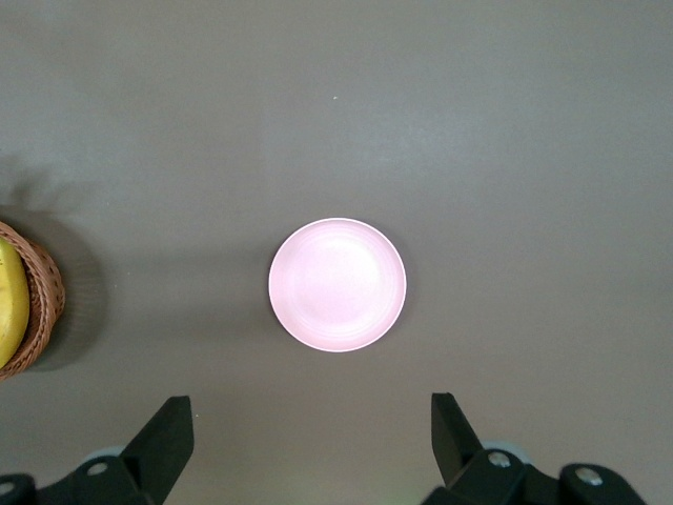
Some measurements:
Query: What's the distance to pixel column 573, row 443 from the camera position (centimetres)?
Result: roughly 64.4 cm
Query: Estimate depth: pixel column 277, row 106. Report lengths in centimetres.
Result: roughly 57.3 cm
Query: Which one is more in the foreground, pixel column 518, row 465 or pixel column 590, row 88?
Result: pixel column 518, row 465
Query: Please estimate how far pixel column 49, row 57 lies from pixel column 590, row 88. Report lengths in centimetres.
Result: roughly 75.9 cm
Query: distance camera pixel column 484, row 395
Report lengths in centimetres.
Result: roughly 63.3 cm
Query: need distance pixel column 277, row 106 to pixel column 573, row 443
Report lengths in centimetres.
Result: roughly 69.3 cm
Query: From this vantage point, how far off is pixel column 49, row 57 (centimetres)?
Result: roughly 56.5 cm
